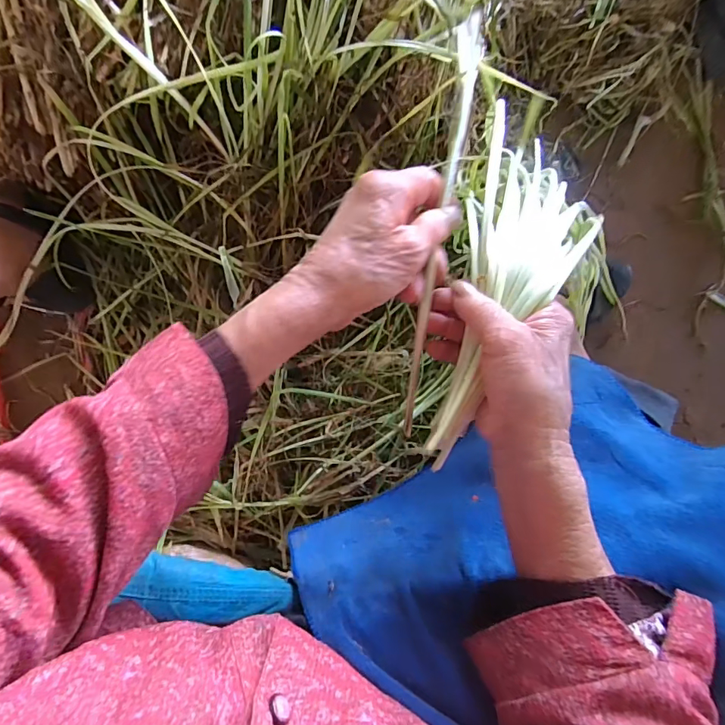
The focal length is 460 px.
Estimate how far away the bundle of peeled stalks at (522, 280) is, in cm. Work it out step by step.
Edges: (539, 140), (436, 471)
True size ≈ 22.0 cm
Size in pixels = √((539 - 436)² + (471 - 140)²) = 347 px
Distance from the camera = focal length × true size / size in pixels = 460 × 22.0 / 347 = 29.2 cm
